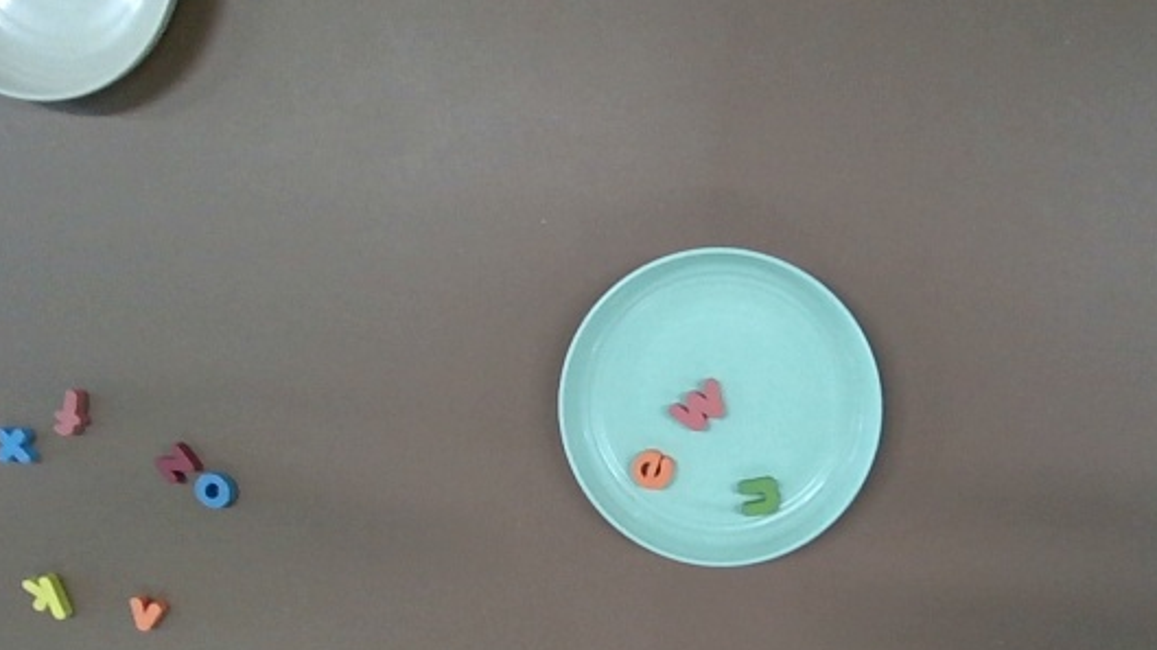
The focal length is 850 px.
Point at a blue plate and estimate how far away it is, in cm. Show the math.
Position in the image: (742, 320)
Opposite edges: (607, 293), (833, 519)
Apparent size = sqrt((833 - 607)**2 + (519 - 293)**2) = 320 px
Actual size ~ 19.8 cm
Depth = focal length * actual size / apparent size = 850 * 19.8 / 320 = 52.6 cm
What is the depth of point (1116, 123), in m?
0.491
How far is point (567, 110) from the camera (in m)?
0.519
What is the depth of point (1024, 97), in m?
0.493
